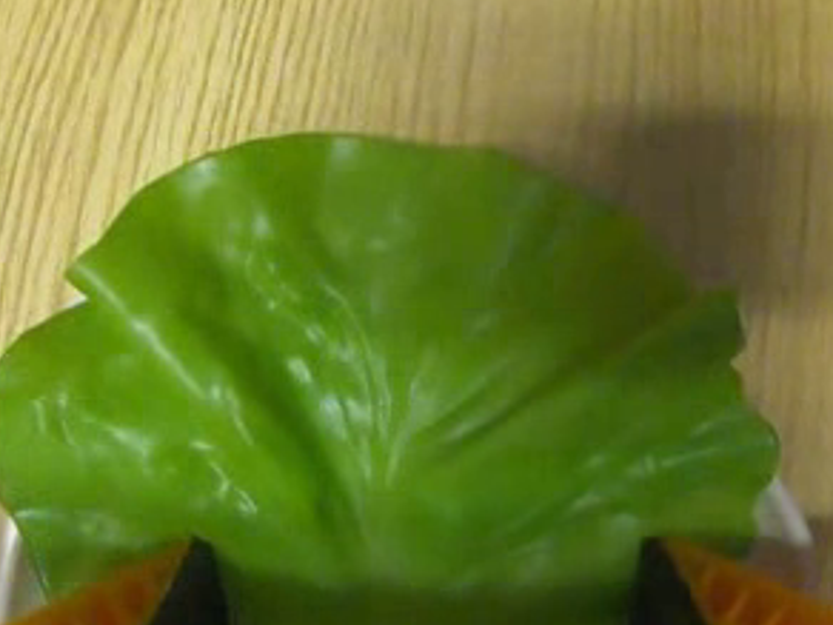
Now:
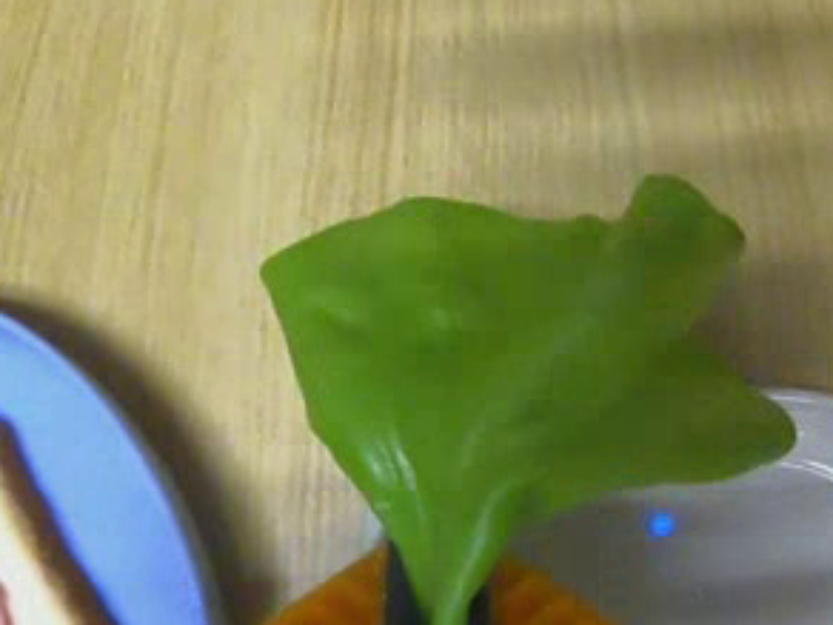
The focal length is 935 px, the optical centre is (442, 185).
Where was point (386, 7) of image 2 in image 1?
out of view
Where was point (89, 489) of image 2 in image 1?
out of view
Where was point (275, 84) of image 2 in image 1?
out of view
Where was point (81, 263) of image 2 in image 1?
out of view
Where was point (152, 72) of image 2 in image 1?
out of view
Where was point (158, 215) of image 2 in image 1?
out of view
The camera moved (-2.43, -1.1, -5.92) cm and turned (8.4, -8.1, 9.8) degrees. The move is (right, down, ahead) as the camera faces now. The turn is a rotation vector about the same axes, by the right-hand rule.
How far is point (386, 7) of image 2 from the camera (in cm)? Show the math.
Match in image 1: out of view, so can't triangulate
Estimated depth ≈ 27.4 cm
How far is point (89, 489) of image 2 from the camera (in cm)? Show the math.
Match in image 1: out of view, so can't triangulate
Estimated depth ≈ 22.0 cm
